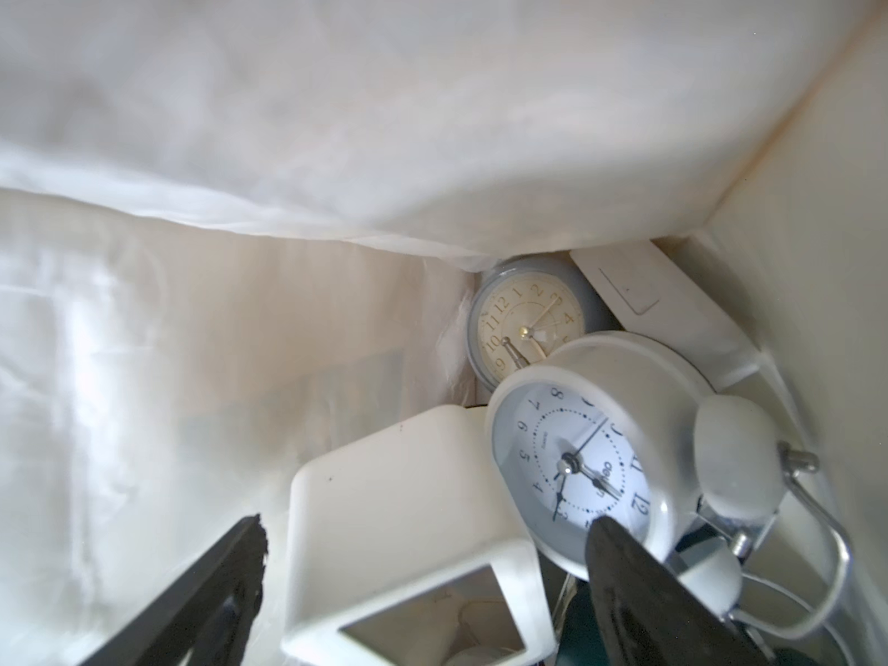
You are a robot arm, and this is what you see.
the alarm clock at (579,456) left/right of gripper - Right
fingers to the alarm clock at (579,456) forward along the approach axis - 0.045 m
